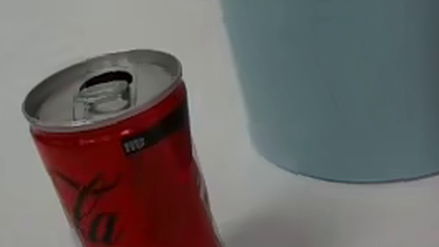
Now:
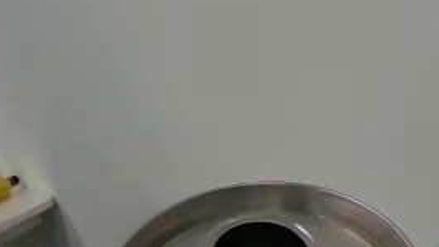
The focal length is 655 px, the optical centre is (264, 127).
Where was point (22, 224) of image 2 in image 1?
out of view
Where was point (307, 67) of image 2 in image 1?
out of view
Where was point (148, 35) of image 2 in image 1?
out of view
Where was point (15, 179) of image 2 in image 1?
out of view
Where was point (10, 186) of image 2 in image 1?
out of view
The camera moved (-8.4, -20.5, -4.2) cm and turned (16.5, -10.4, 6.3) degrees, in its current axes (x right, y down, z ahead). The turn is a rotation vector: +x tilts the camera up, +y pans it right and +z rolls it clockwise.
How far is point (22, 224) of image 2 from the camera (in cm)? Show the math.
In image 1: out of view, so can't triangulate
Estimated depth ≈ 157.6 cm
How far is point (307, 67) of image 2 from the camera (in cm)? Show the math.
In image 1: out of view, so can't triangulate
Estimated depth ≈ 58.1 cm
